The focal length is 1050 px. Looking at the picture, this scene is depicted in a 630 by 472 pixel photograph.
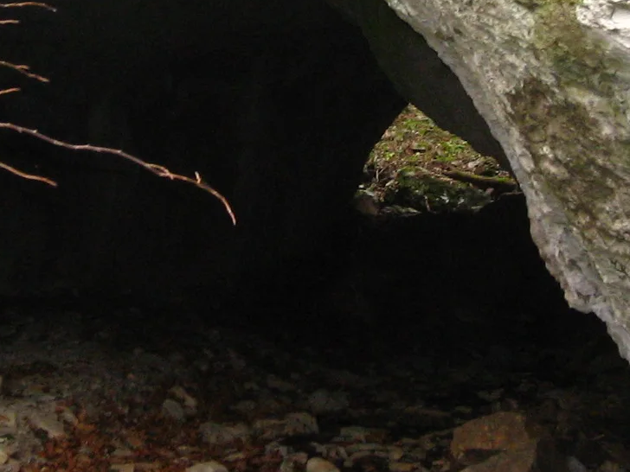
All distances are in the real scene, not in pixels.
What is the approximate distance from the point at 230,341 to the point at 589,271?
412 cm

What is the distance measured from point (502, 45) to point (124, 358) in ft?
13.4

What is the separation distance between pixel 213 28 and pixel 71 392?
3227 millimetres

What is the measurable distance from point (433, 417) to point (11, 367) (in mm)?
2309

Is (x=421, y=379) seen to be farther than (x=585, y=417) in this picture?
Yes

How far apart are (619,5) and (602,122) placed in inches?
13.4

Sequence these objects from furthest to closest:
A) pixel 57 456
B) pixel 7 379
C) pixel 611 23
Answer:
pixel 7 379, pixel 57 456, pixel 611 23

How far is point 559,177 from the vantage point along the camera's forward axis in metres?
2.84

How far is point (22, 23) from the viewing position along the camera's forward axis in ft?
22.3

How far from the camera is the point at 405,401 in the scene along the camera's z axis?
596cm

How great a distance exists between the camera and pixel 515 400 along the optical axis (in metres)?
5.98

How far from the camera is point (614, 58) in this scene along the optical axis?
2.41m

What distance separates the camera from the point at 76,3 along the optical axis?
705 centimetres

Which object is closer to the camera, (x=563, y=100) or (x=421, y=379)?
(x=563, y=100)

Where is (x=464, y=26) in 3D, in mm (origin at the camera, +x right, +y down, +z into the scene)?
(392, -551, 2740)

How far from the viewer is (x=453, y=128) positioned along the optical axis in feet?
20.5

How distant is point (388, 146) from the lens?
12759mm

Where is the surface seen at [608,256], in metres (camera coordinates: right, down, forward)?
(0.80, 0.05, 2.91)

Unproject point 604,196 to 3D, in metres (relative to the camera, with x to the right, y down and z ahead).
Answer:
(0.75, -0.10, 2.75)

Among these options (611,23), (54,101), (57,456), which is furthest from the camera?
(54,101)

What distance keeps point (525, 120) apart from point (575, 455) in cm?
238

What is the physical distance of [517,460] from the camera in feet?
14.5
